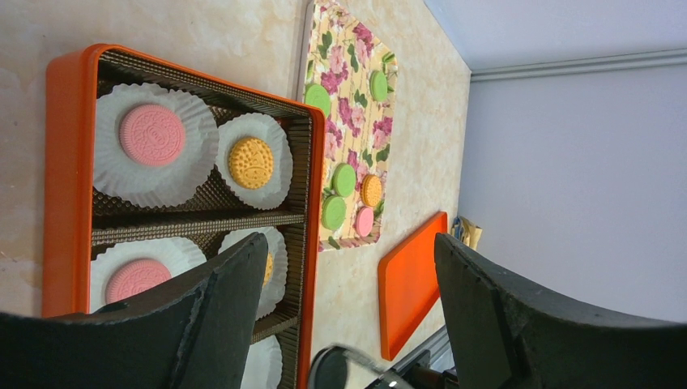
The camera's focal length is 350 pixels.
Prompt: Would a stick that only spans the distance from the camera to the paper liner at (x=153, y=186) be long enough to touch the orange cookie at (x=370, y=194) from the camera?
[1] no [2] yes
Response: [1] no

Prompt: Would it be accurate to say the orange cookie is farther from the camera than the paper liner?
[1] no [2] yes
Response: [2] yes

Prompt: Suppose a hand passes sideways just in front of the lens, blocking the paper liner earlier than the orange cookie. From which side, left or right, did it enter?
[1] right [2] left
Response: [2] left

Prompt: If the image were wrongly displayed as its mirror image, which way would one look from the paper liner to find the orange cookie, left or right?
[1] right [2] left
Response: [2] left

